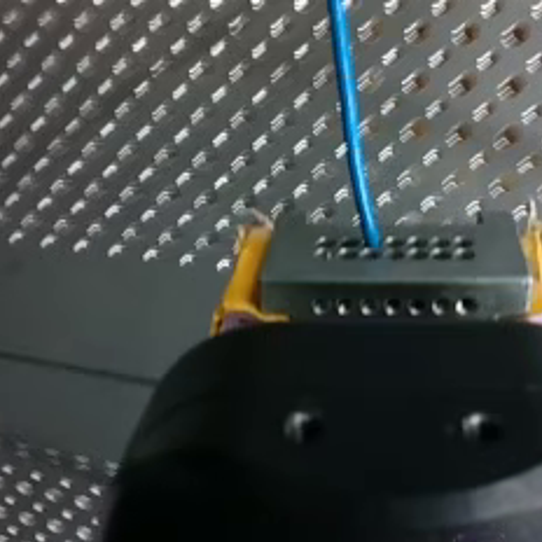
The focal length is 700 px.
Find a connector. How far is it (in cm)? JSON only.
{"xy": [393, 290], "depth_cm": 11.2}
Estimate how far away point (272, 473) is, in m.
0.068
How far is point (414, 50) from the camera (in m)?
0.293
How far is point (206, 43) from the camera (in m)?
0.317
